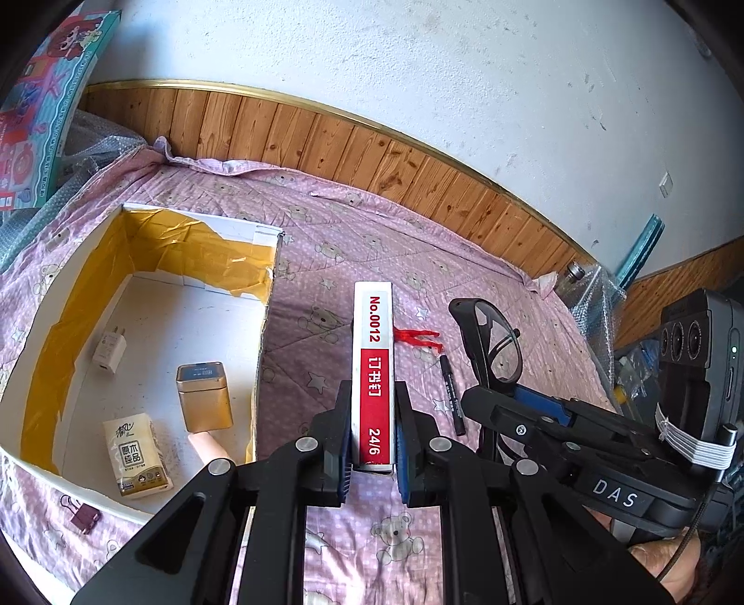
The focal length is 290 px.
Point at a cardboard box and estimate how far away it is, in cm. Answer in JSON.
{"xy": [373, 383], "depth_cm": 9.6}
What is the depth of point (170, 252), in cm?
29.4
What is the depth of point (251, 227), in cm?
30.0
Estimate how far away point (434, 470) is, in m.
0.07
